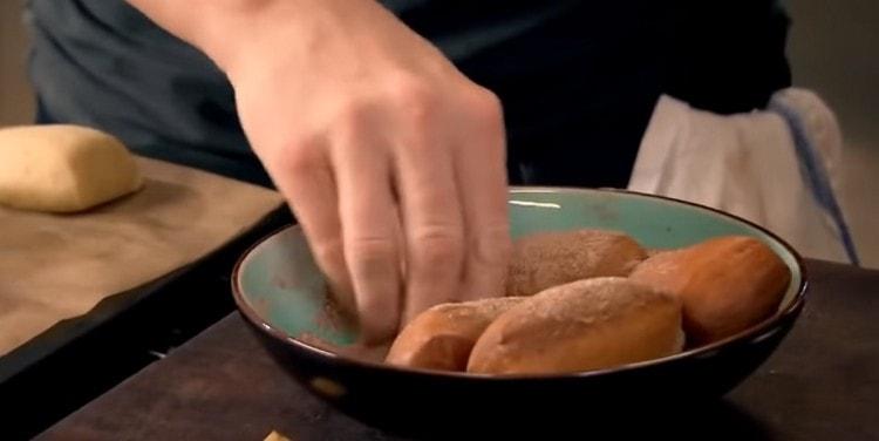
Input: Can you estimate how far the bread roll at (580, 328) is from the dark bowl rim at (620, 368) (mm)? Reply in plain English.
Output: Looks like 23 mm.
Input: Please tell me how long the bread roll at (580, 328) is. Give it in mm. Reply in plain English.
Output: 77 mm.
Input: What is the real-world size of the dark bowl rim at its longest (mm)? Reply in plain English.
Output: About 209 mm.
